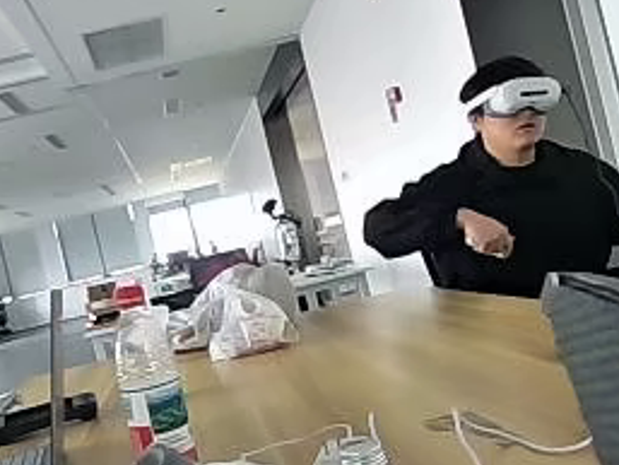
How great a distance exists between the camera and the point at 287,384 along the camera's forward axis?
109.7 cm

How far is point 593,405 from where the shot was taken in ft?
0.275

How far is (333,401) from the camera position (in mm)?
943

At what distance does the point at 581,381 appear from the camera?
0.087 m

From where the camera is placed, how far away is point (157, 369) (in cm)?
68.8

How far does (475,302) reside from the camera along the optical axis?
4.910ft

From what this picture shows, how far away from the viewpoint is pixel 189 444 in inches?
26.24

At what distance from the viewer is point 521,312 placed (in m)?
1.277
